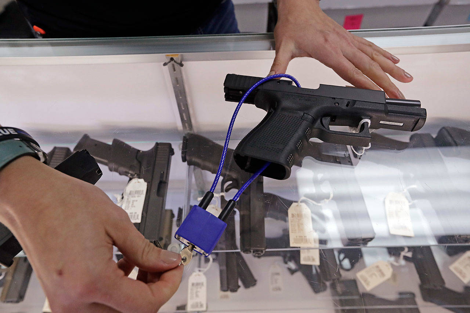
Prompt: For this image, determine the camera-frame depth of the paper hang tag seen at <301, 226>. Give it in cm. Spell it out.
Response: Thirty-four centimetres.

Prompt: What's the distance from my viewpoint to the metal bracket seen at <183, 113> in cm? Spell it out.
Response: Forty-one centimetres.

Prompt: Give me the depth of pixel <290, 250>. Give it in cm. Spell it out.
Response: Thirty-four centimetres.

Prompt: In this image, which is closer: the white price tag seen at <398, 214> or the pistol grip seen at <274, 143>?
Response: The pistol grip.

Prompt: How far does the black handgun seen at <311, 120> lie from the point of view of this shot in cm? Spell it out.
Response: Thirty-two centimetres.

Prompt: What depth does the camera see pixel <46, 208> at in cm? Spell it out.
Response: Twenty-one centimetres.

